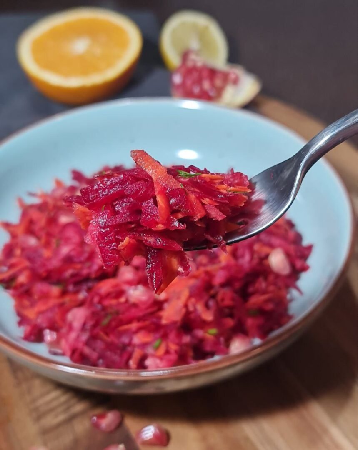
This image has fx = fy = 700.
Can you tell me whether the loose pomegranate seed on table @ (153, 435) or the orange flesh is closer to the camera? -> The loose pomegranate seed on table
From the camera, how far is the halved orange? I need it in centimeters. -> Approximately 41 centimeters
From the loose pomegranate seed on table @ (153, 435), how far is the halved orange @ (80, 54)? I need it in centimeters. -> Approximately 23 centimeters
